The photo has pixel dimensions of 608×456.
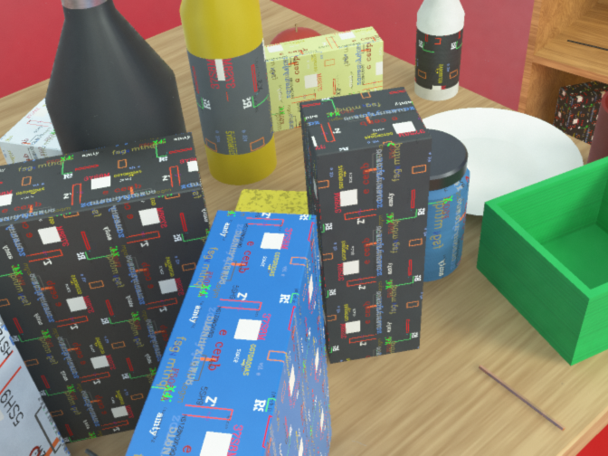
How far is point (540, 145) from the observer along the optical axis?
2.551 ft

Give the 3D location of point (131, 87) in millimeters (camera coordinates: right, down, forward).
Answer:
(-109, -89, 451)

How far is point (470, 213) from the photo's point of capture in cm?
69.2

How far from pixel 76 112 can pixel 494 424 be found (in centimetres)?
36.7

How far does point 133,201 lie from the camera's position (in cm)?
41.6

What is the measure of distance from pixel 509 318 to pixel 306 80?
359 millimetres

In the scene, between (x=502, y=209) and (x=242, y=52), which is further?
(x=242, y=52)

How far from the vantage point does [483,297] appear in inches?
24.88

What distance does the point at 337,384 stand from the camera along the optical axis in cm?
57.2

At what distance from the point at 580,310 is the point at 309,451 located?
0.785ft

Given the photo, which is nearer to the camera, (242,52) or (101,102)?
(101,102)

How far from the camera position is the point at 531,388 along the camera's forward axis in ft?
1.831

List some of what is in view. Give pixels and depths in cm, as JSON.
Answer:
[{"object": "bin", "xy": [598, 247], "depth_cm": 66.5}, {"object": "box", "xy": [75, 266], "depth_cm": 43.7}]

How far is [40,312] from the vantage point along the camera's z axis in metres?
0.455

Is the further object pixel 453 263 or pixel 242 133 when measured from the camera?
pixel 242 133

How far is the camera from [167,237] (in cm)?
43.8

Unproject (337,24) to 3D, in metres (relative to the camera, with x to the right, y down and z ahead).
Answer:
(0.115, -0.689, 2.454)

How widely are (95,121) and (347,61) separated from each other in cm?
42.2
